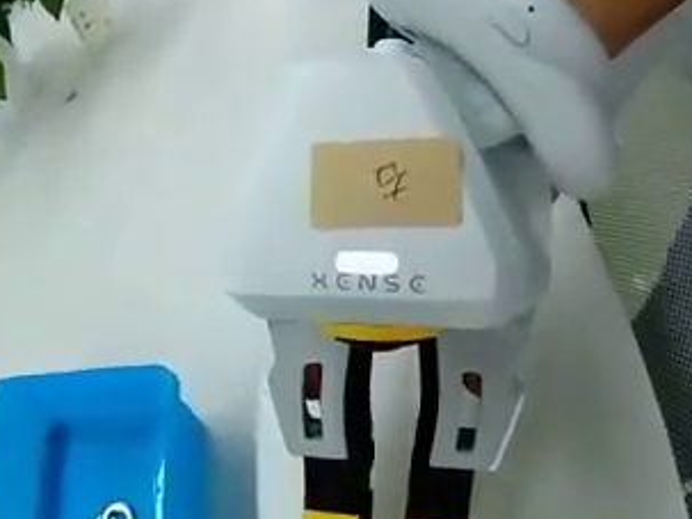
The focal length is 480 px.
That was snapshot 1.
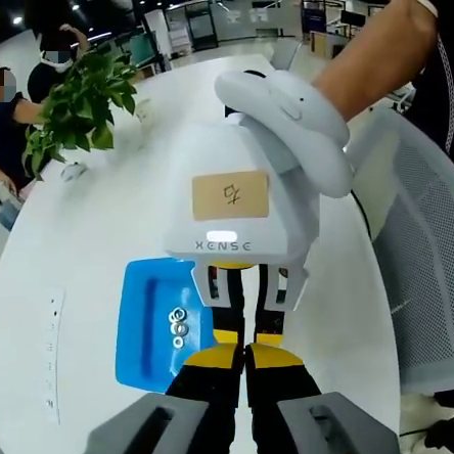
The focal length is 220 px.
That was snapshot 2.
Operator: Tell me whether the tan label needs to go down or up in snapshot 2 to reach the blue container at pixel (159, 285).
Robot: down
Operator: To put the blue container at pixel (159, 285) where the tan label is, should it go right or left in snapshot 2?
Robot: right
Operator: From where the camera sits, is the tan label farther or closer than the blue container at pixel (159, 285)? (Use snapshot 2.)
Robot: closer
